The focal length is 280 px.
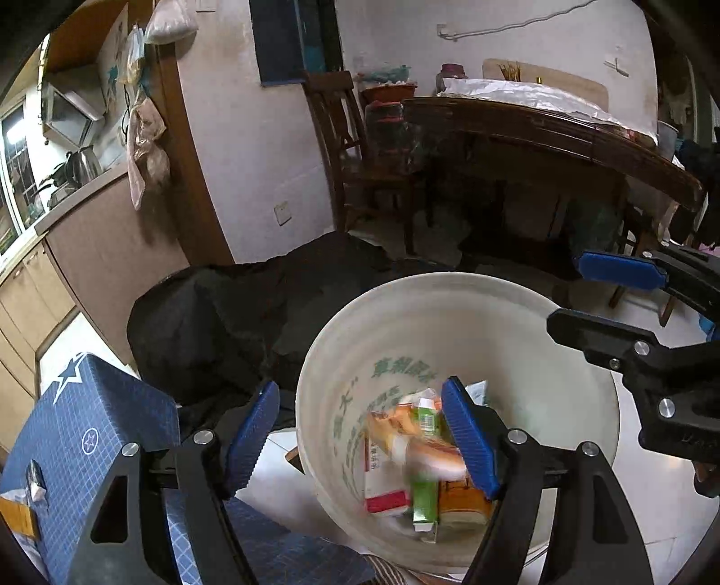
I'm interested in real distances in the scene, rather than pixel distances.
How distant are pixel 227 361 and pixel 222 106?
0.836 m

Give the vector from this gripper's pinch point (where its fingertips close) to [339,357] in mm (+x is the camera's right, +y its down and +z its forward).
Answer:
(-17, 10, 106)

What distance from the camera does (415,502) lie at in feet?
0.747

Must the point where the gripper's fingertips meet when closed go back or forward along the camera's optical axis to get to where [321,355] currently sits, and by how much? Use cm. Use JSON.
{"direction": "forward", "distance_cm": 7.8}

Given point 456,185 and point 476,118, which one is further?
point 456,185

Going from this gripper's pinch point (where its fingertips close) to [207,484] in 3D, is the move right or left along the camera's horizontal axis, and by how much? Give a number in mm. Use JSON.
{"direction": "left", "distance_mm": 39}

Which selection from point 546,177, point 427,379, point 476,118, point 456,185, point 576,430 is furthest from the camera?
point 456,185

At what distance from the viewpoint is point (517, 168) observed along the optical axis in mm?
543

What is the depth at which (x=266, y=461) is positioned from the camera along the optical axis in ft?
2.120

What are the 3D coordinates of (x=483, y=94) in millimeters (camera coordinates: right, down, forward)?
(467, -791, 736)

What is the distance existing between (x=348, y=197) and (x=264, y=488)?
4.476ft

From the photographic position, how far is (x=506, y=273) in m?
1.068

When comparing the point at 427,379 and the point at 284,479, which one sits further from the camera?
the point at 284,479

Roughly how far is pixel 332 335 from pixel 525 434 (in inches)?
6.60

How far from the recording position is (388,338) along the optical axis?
0.284 metres

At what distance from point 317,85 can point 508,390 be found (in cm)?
133.4

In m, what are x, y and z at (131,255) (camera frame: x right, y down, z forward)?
(-0.868, -0.189, 0.780)

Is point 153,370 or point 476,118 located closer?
point 476,118

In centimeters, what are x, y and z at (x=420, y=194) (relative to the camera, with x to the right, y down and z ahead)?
(35.0, -62.7, 145.4)

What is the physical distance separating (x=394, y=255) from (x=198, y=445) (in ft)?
4.261

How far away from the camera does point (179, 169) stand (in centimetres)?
66.0

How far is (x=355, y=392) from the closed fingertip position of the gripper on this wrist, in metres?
0.167

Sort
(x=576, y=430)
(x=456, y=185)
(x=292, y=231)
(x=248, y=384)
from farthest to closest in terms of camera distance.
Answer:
(x=456, y=185)
(x=292, y=231)
(x=248, y=384)
(x=576, y=430)

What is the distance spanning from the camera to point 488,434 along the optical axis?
0.243 ft

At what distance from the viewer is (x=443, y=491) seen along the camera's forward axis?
0.742 ft

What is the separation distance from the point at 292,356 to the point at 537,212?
0.952 m

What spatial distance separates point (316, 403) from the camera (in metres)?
0.198
